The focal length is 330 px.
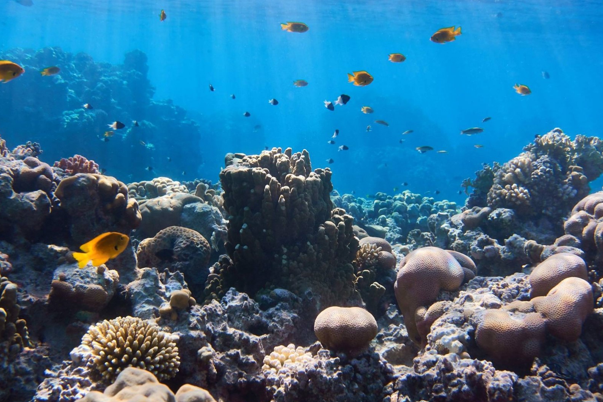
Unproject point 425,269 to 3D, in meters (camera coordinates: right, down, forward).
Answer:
(1.86, 1.03, 4.92)

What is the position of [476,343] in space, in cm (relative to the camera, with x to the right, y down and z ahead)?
(200, 164, 376)

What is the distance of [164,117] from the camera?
35382 mm

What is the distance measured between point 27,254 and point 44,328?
3.82 feet

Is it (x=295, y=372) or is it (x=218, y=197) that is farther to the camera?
(x=218, y=197)

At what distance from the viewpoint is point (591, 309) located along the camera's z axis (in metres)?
3.80

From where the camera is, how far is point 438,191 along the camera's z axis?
1622 centimetres

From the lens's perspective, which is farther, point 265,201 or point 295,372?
point 265,201

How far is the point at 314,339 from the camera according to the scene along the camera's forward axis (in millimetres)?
5065

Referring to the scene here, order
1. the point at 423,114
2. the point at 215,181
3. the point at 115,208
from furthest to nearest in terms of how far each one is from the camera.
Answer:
the point at 423,114 > the point at 215,181 > the point at 115,208

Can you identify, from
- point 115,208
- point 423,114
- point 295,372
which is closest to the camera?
point 295,372

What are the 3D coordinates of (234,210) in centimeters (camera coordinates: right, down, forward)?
(-119, 18, 584)

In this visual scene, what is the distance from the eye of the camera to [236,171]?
18.3ft

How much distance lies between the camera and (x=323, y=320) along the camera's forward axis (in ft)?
12.3

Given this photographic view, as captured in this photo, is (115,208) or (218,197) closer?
(115,208)

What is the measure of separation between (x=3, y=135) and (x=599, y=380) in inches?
1313

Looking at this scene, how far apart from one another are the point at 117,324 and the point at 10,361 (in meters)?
0.99

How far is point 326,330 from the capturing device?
3655 mm

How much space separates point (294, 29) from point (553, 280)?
322 inches

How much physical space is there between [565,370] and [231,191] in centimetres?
500

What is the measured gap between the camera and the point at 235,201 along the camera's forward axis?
578 cm

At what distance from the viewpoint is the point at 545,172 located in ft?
27.0

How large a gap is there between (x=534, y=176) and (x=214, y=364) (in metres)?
8.50
